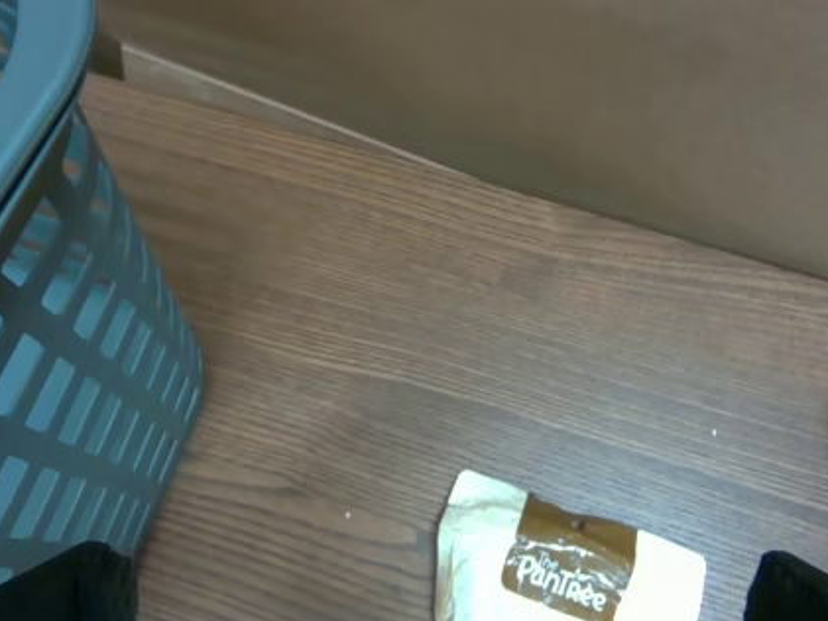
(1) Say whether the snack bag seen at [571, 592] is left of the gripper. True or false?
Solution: false
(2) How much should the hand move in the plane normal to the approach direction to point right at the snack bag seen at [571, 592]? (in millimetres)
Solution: right 77 mm, down 205 mm
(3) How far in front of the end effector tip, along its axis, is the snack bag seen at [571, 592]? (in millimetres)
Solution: 192 mm
